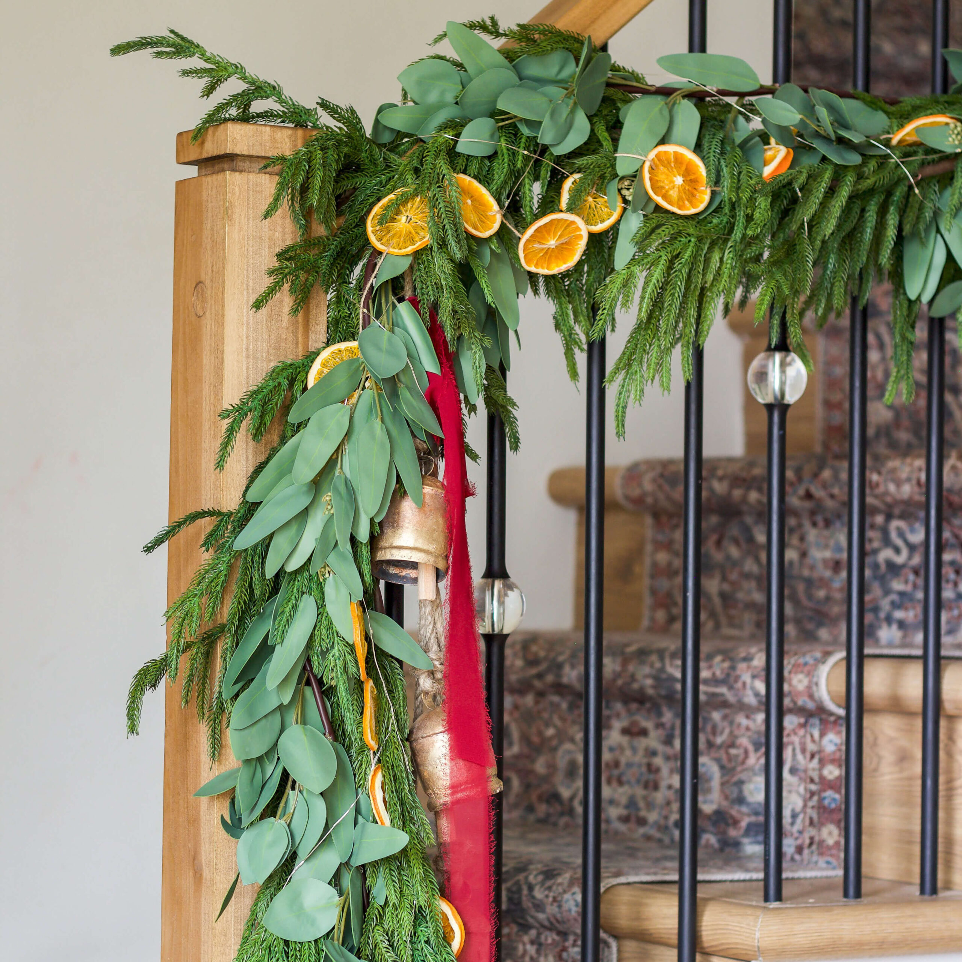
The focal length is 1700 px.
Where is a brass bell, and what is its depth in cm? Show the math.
Location: (412, 536)
Opposite edges: (391, 580), (438, 480)
Apparent size = √((438 - 391)² + (580 - 480)²) = 110 px
Real size ≈ 10.0 cm
Depth = focal length · real size / apparent size = 1700 · 10.0 / 110 = 154.5 cm
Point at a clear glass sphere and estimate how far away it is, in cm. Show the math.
Location: (777, 377)
Opposite edges: (748, 379), (807, 376)
Apparent size = √((807 - 748)² + (379 - 376)²) = 59 px
Real size ≈ 6.3 cm
Depth = focal length · real size / apparent size = 1700 · 6.3 / 59 = 181.5 cm
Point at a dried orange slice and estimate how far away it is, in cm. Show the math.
Location: (360, 638)
Opposite edges: (355, 601), (365, 680)
Apparent size = √((365 - 355)² + (680 - 601)²) = 80 px
Real size ≈ 7.0 cm
Depth = focal length · real size / apparent size = 1700 · 7.0 / 80 = 148.8 cm
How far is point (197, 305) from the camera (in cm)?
157.9
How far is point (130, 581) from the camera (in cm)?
231.1
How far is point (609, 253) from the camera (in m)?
1.621
